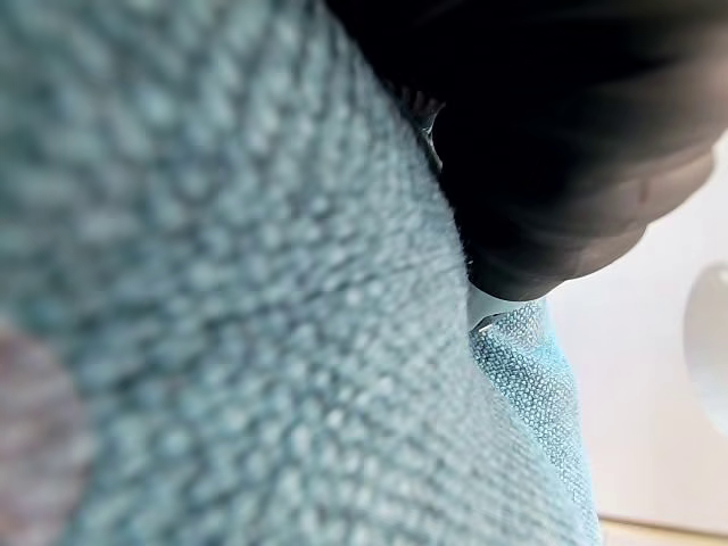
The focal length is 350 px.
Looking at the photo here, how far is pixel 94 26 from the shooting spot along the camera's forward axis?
0.111 feet

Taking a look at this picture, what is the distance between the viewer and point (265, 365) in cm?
4.6

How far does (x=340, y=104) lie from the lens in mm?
52

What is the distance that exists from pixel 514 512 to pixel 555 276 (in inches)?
1.88

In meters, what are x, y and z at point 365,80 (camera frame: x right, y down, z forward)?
(-0.001, -0.032, 0.054)

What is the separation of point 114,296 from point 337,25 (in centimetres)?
4.5

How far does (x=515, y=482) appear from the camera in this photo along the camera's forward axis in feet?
0.227

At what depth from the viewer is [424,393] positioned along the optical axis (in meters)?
0.062

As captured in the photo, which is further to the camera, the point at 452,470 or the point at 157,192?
the point at 452,470

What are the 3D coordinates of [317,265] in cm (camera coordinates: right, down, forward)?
(-0.8, -0.4, 5.1)

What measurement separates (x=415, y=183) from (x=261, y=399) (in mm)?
45

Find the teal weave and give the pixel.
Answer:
(226, 284)

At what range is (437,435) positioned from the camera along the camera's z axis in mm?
62

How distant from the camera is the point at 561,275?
0.077 m

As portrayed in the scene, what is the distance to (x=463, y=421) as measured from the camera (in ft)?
0.218

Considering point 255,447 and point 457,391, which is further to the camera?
point 457,391

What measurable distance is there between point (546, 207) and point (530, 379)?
0.058 m

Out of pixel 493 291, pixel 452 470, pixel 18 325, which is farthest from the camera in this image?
pixel 493 291
